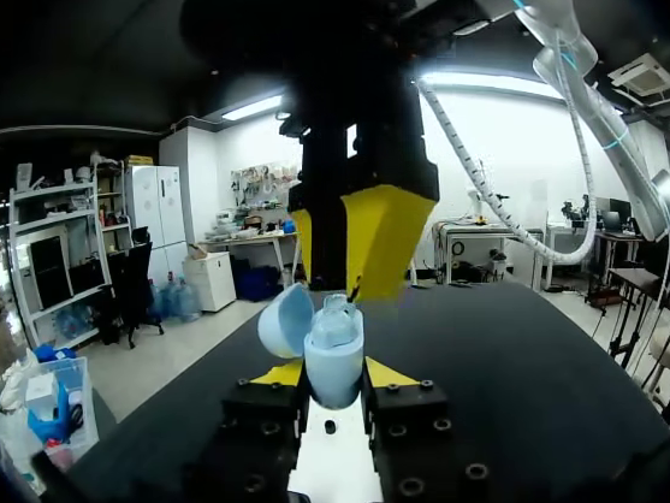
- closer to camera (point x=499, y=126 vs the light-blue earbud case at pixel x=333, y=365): light-blue earbud case at pixel x=333, y=365
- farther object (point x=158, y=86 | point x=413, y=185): point x=158, y=86
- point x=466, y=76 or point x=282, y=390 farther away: point x=466, y=76
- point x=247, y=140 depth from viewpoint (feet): 11.2
